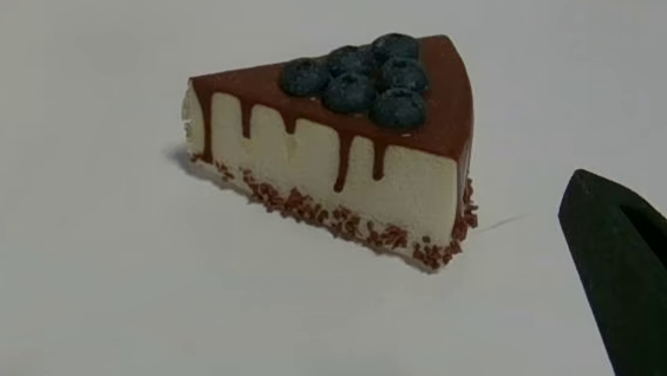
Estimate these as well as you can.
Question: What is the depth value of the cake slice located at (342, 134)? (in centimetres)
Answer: around 23.7cm

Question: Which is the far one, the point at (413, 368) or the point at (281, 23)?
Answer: the point at (281, 23)

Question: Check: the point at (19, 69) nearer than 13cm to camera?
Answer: no

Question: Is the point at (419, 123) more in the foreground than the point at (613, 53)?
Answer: yes

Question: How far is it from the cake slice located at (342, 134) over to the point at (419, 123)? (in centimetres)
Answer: around 2.3cm

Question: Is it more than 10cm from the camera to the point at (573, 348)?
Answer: yes

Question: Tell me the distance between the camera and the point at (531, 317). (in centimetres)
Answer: around 24.2cm

